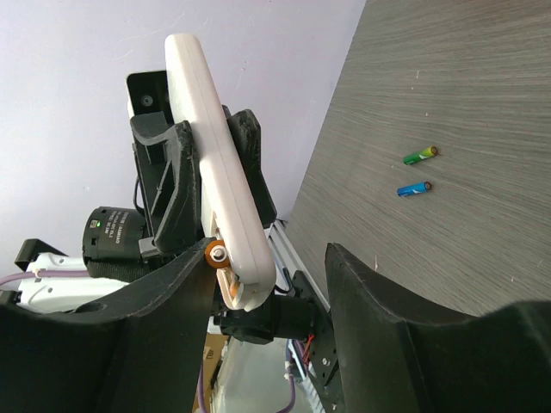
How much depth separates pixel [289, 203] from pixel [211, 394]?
About 0.212m

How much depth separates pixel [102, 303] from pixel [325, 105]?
About 0.627m

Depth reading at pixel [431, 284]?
About 0.324m

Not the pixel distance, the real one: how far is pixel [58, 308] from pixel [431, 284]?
About 0.386m

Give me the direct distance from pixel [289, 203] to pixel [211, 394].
About 0.637m

